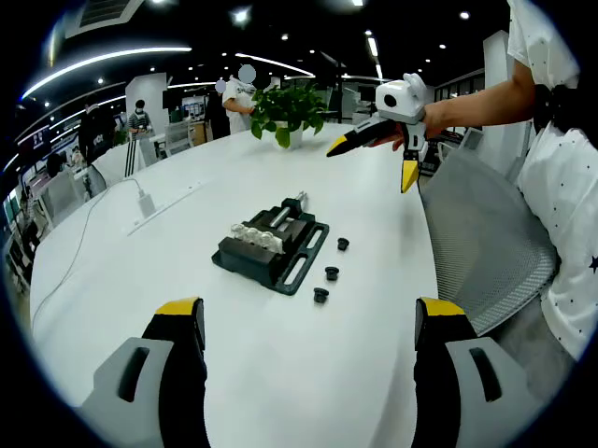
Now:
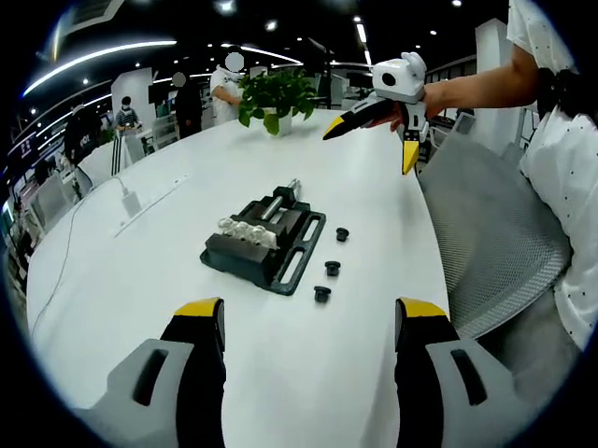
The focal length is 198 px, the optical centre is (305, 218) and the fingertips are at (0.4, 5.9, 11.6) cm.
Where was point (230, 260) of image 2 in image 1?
[239, 262]
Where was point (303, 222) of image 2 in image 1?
[308, 231]
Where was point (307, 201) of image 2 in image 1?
[313, 212]
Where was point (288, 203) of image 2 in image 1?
[295, 213]
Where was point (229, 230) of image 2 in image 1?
[240, 234]
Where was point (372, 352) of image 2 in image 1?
[372, 352]
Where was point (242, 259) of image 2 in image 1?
[250, 261]
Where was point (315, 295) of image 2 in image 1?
[314, 296]
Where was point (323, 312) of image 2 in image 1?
[322, 312]
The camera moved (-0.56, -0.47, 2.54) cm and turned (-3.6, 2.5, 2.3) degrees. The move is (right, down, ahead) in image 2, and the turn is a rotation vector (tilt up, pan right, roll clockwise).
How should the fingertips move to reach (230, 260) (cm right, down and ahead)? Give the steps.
In image 1: (239, 262)
Lens distortion: small
With the camera's turn undone = (239, 262) rotated by (3.6, -2.5, -2.3) degrees = (232, 252)
Parallax in y = 252 - 260 = -8 px, too small to triangulate
Depth ≈ 20.1 cm
Right of the camera ≈ -8.2 cm
Down from the camera ≈ 4.7 cm
Offset = (right, down, depth) - fingertips = (-8.2, 4.7, 20.1) - (0.4, 5.9, 11.6) = (-8.6, -1.2, 8.5) cm
Between the fingers? no
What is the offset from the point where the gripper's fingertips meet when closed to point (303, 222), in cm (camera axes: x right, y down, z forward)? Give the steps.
In image 1: (308, 231)
Lens distortion: small
With the camera's turn undone = (308, 231) rotated by (3.6, -2.5, -2.3) degrees = (300, 219)
Parallax in x = 300 - 303 = -3 px, too small to triangulate
Depth ≈ 28.8 cm
Right of the camera = (x - centre x) * depth / focal length = (303 - 305) * 28.8 / 198 = -0.3 cm
Down from the camera = (y - centre y) * depth / focal length = (222 - 218) * 28.8 / 198 = 0.6 cm
Offset = (right, down, depth) - fingertips = (-0.3, 0.6, 28.8) - (0.4, 5.9, 11.6) = (-0.7, -5.3, 17.2) cm
Between the fingers? no
